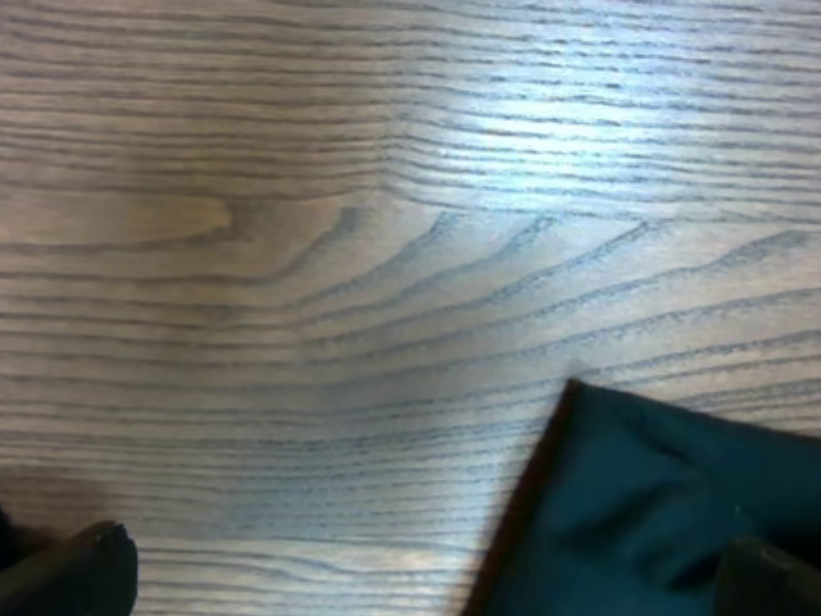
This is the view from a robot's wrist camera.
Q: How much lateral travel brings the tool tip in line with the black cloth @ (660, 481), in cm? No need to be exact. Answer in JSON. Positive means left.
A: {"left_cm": -8}
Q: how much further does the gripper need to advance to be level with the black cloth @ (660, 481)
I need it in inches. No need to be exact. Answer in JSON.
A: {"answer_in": 4}
